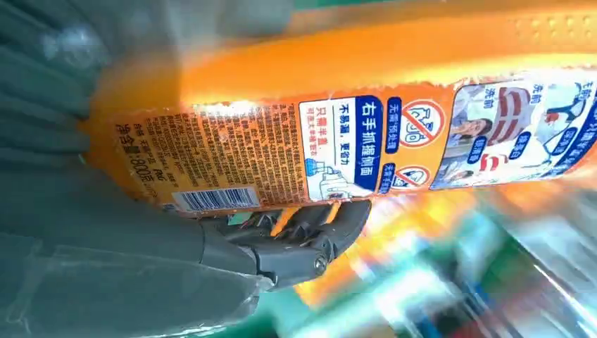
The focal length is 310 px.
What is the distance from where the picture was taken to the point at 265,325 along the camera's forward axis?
606mm
